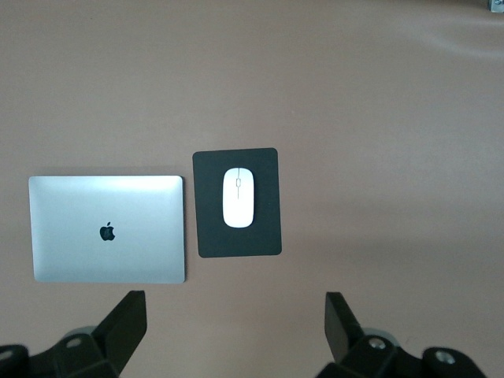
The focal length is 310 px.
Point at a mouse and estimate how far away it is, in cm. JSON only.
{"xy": [239, 179], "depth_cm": 57.2}
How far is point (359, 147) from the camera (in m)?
0.583
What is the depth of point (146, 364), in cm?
61.9
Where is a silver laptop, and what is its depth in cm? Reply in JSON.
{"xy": [104, 228], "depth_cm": 59.2}
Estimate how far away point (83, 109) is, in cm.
58.6
